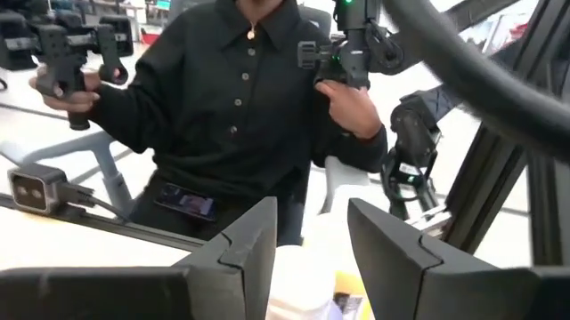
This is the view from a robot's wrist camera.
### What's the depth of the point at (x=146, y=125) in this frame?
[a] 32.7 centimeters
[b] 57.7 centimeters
[b] 57.7 centimeters

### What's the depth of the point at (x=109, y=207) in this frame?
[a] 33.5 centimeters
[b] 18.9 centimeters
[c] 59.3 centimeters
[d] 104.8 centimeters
[a] 33.5 centimeters

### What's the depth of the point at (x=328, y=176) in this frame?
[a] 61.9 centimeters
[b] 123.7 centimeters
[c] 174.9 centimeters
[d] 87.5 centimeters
[a] 61.9 centimeters

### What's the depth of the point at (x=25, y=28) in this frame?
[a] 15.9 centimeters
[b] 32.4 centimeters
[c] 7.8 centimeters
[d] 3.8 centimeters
[b] 32.4 centimeters

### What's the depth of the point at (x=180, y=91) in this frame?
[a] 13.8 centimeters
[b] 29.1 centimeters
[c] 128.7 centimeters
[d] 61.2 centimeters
[d] 61.2 centimeters

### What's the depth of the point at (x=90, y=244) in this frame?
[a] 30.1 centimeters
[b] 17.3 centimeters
[a] 30.1 centimeters

